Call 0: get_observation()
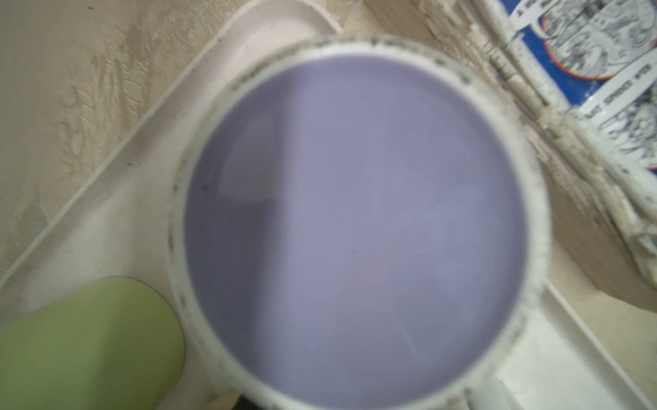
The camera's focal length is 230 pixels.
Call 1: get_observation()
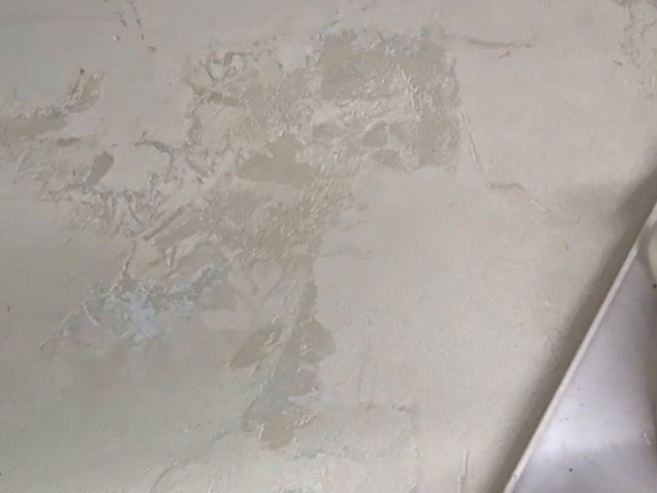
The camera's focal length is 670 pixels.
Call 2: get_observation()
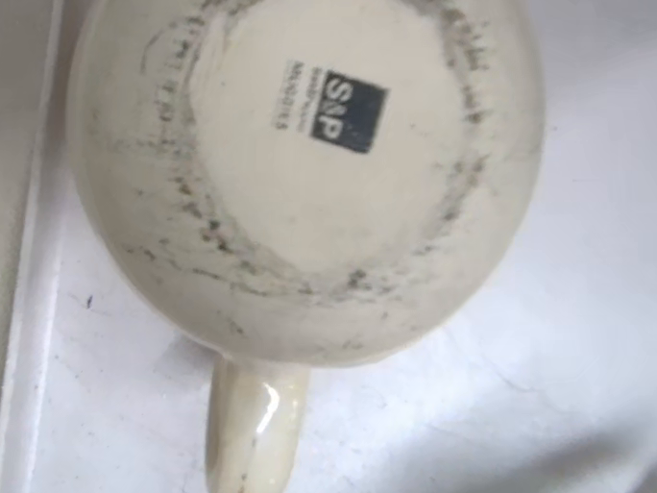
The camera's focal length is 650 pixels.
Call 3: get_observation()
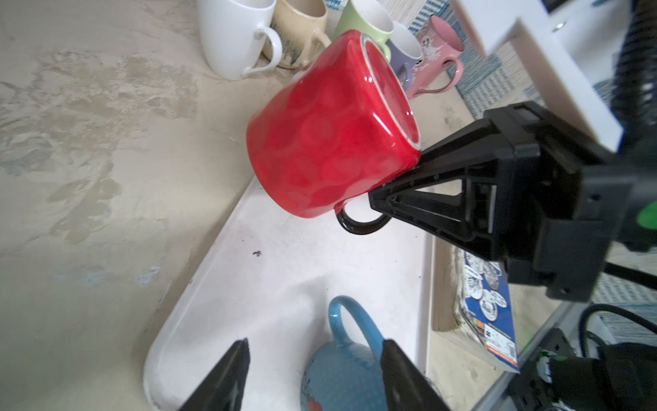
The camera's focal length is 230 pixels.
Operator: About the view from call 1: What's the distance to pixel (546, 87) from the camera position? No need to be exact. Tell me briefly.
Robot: It's about 36cm away.
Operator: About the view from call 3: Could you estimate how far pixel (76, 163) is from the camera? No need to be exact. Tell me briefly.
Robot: It's about 21cm away.
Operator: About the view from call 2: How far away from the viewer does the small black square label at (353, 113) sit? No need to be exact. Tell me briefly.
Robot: Around 11cm.
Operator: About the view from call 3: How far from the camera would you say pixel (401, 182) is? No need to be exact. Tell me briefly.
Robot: Its depth is about 15cm.
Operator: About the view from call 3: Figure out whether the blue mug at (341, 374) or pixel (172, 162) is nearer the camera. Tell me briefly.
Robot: The blue mug at (341, 374) is the nearer one.
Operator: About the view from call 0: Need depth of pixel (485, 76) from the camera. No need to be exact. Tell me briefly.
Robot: Pixel (485, 76) sits about 10cm away.
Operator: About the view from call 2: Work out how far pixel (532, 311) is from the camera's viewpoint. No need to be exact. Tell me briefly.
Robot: 22cm from the camera.
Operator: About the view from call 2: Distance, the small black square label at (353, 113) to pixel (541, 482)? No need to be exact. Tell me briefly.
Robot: My estimate is 16cm.
